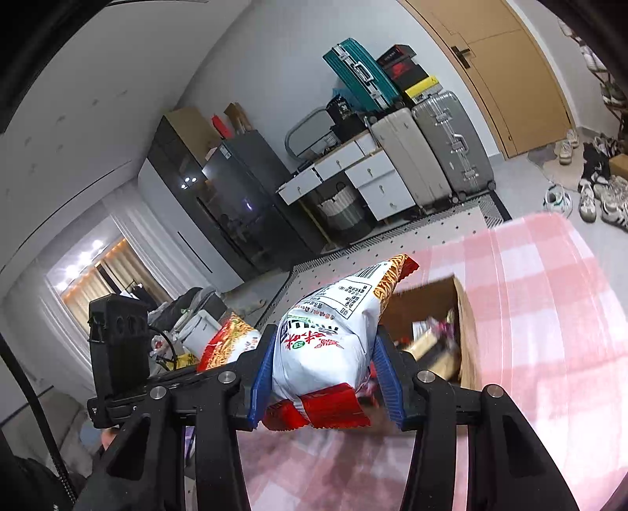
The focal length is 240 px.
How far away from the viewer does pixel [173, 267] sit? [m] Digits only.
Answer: 3.391
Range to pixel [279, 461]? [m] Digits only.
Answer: 0.298
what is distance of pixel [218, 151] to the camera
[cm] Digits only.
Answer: 212.0
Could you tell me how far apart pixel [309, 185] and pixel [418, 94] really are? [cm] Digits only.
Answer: 129.8
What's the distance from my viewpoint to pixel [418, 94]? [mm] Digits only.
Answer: 1434
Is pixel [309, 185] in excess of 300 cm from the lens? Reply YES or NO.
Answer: NO.
